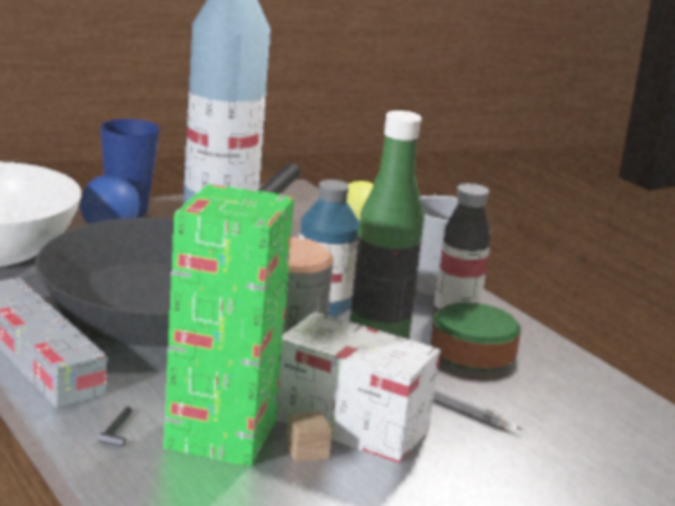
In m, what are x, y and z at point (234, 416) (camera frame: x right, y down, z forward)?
(-0.079, 0.126, 0.914)

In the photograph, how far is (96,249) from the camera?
1238mm

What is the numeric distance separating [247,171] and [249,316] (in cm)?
51.3

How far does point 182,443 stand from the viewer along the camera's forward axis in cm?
93.3

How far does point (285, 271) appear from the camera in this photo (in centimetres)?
93.0

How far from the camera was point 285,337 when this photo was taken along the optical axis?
96.9 centimetres

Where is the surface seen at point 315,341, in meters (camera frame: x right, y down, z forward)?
(-0.018, 0.072, 0.968)

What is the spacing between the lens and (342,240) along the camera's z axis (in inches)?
45.93

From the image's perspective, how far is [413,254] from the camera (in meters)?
1.08

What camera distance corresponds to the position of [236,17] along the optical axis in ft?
4.26

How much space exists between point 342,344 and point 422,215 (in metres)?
0.17

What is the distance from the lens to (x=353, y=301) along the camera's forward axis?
1.11m

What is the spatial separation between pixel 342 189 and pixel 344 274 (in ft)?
0.28

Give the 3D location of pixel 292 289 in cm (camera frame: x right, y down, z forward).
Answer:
(-3.9, 3.1, 102.6)

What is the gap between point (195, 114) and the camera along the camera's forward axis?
4.420ft

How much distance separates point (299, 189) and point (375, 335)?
0.58 meters
